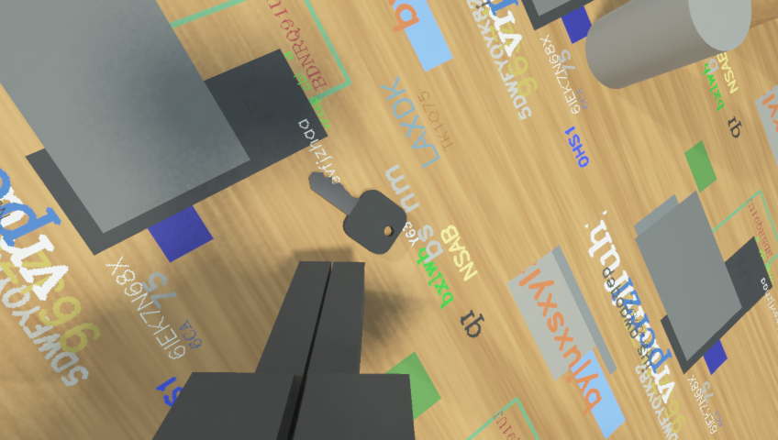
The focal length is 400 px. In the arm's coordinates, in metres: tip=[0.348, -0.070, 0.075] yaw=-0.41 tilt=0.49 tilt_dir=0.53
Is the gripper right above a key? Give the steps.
Key: pixel (362, 214)
Spot straight below the gripper: (325, 273)
Offset right in the image ≈ 0.012 m
Offset up in the image ≈ 0.022 m
Image right, in the arm's axes = (cos(yaw), sin(yaw)) = (cos(-0.41), sin(-0.41)) = (0.917, -0.399)
Image up, in the arm's axes = (-sin(yaw), cos(yaw)) = (0.399, 0.917)
Move = offset right × image right + offset up × image up = 0.012 × (0.917, -0.399) + 0.022 × (0.399, 0.917) = (0.020, 0.015) m
Target = tip + move = (0.348, -0.070) + (0.020, 0.015) = (0.368, -0.055) m
Length of the move = √(0.020² + 0.015²) = 0.025 m
Lined up (within 0.02 m)? 0.025 ≥ 0.02, so no
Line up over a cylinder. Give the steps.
Cylinder: pixel (662, 37)
Spot straight below the gripper: (325, 273)
Offset right in the image ≈ 0.122 m
Offset up in the image ≈ 0.093 m
Image right, in the arm's axes = (cos(yaw), sin(yaw)) = (cos(-0.41), sin(-0.41)) = (0.917, -0.399)
Image up, in the arm's axes = (-sin(yaw), cos(yaw)) = (0.399, 0.917)
Move = offset right × image right + offset up × image up = 0.122 × (0.917, -0.399) + 0.093 × (0.399, 0.917) = (0.149, 0.037) m
Target = tip + move = (0.348, -0.070) + (0.149, 0.037) = (0.497, -0.033) m
Length of the move = √(0.149² + 0.037²) = 0.154 m
Lined up before moving (within 0.02 m)? 0.154 ≥ 0.02, so no
